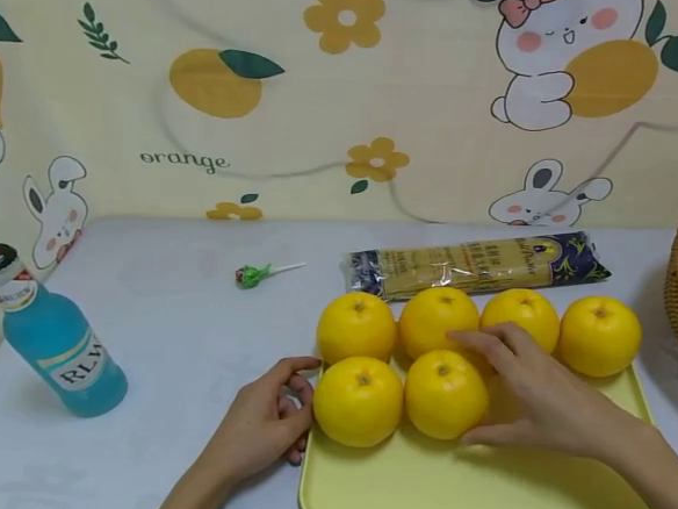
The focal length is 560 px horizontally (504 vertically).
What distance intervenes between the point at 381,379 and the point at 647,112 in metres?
0.388

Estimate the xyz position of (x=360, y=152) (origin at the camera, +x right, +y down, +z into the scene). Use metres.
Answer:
(0.024, -0.125, 0.608)

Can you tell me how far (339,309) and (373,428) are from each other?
12.0cm

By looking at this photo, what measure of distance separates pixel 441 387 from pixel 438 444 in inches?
3.14

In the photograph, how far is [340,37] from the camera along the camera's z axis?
48.7cm

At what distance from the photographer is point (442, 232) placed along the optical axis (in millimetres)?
678

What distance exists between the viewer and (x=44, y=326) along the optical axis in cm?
47.9

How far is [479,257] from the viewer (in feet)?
2.029

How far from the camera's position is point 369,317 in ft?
1.669

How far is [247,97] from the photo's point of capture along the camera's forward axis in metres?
0.548

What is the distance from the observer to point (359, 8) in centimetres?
46.3

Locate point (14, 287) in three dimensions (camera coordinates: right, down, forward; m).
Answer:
(-0.230, 0.025, 0.433)

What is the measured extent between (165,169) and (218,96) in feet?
0.513

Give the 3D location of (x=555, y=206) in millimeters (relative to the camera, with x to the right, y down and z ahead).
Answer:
(267, -65, 655)

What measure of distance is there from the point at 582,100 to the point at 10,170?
56.0 cm

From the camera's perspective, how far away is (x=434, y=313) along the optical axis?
505mm

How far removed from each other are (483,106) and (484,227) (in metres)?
0.195

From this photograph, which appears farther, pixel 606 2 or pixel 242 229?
pixel 242 229

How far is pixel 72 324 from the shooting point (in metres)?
0.487
